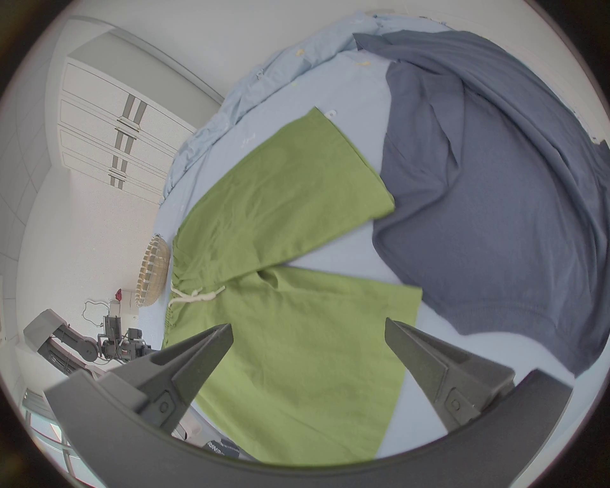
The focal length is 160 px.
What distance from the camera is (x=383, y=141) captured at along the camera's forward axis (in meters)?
0.171

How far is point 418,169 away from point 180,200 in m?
0.816

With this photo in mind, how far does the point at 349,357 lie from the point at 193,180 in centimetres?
75.4

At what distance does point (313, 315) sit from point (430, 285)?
11.2cm

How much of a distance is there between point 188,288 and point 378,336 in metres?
0.346

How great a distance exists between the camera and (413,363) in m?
0.058

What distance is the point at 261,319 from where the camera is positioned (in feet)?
0.614

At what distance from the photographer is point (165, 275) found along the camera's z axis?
1.459 feet

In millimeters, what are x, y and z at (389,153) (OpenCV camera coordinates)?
(95, -101, 157)

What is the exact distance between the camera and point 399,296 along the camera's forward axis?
119 millimetres

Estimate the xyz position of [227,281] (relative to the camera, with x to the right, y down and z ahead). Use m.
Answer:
(-0.115, 0.055, 0.228)

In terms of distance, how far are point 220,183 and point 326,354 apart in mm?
403

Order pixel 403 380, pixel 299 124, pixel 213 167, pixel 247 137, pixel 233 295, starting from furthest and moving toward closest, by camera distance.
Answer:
pixel 213 167 → pixel 247 137 → pixel 299 124 → pixel 233 295 → pixel 403 380

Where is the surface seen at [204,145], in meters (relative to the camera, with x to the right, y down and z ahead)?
(-0.457, -0.453, 0.614)

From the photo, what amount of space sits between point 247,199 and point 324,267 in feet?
0.596

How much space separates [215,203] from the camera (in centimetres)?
32.8

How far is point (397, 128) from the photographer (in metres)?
0.157

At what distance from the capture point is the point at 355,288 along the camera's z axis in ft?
0.479

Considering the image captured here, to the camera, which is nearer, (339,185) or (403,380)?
(403,380)

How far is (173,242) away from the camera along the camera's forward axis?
0.404 meters

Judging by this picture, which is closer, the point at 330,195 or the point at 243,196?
the point at 330,195

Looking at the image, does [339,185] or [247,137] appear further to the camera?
[247,137]

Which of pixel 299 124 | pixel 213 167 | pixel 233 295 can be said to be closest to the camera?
pixel 233 295
